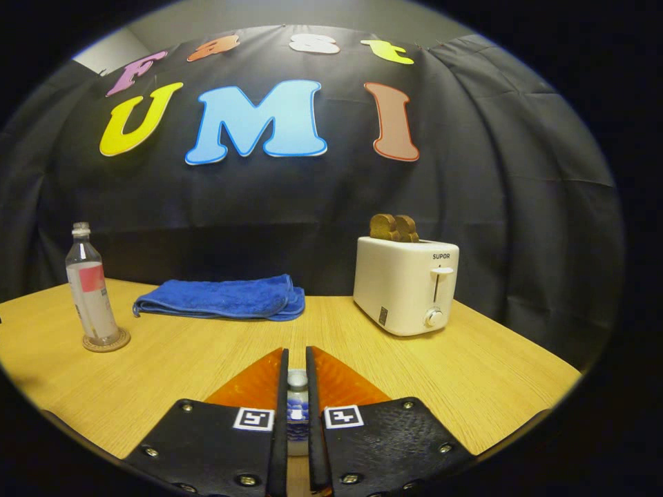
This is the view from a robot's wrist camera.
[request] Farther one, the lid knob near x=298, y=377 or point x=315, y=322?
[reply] Point x=315, y=322
